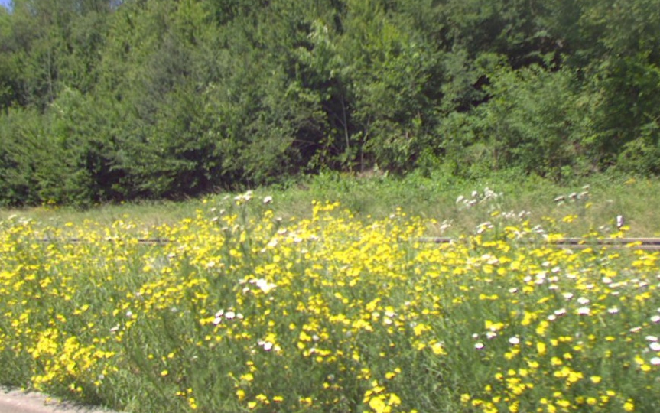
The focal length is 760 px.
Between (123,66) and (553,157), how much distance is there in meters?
27.5

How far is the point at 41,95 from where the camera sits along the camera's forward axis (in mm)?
60007

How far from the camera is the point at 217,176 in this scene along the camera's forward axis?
3886 cm

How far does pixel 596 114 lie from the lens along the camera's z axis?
1182 inches

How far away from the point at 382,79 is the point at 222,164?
9016 millimetres

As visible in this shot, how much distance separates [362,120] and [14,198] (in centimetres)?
2471

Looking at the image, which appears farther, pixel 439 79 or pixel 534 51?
pixel 534 51

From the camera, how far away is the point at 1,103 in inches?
2355

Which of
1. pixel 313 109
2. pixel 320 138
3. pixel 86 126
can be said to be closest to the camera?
pixel 313 109

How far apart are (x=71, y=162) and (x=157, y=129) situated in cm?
870

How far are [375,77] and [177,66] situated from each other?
11923 millimetres

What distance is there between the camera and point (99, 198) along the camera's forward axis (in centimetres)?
4408

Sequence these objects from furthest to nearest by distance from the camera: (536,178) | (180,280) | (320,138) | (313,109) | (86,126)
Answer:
(86,126)
(320,138)
(313,109)
(536,178)
(180,280)

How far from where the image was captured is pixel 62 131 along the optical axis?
45.4m

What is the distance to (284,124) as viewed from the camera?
35856 millimetres

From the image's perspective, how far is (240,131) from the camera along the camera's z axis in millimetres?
38511

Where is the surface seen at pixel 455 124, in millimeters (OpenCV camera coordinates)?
(5359, -3490, 34220)

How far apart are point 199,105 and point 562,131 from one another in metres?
17.9

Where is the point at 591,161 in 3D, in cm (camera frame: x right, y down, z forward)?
(1001, -167, 3096)

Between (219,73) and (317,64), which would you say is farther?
(219,73)

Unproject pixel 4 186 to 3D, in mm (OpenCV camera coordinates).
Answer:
(-22024, -1315, 49492)

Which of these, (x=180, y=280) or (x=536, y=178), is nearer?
(x=180, y=280)

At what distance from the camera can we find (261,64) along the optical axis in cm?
4660
